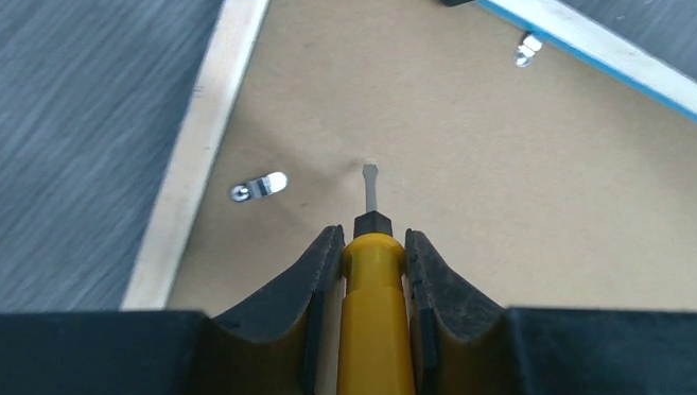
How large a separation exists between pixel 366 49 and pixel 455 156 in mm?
64

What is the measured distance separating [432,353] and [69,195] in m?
0.165

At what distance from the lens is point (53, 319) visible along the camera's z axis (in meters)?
0.035

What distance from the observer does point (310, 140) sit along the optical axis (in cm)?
19.2

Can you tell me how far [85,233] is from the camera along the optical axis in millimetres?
186

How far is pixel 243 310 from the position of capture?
0.084 meters

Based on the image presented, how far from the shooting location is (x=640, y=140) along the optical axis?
238mm

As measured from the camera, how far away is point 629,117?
0.765 feet

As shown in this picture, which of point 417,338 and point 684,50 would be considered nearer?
point 417,338

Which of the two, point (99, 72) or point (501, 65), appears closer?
point (99, 72)

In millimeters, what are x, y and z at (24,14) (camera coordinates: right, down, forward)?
(-115, -65, 167)

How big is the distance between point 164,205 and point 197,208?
1.2 cm

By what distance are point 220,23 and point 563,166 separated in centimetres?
17.5

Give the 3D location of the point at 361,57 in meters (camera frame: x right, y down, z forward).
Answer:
(0.006, -0.059, 0.190)

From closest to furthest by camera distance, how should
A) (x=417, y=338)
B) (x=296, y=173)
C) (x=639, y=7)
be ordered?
1. (x=417, y=338)
2. (x=296, y=173)
3. (x=639, y=7)

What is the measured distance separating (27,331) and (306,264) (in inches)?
2.99

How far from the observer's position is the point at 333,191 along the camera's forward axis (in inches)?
7.82

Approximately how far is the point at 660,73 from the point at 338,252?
205mm

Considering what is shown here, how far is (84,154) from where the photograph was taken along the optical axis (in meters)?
0.180

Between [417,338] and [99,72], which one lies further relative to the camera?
[99,72]

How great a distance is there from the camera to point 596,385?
30mm

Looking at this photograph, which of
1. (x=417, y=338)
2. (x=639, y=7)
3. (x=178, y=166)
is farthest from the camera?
(x=639, y=7)

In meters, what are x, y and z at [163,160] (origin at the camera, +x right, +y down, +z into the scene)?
(-0.073, -0.015, 0.188)
